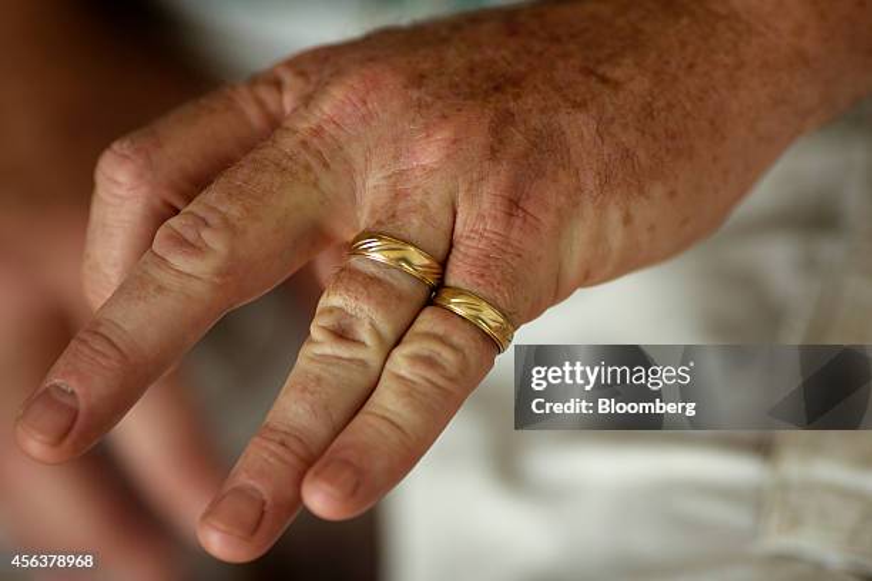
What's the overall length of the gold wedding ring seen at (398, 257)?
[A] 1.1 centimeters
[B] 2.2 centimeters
[B] 2.2 centimeters
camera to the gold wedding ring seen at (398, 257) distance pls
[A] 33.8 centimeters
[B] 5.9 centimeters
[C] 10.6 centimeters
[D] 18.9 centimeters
[A] 33.8 centimeters
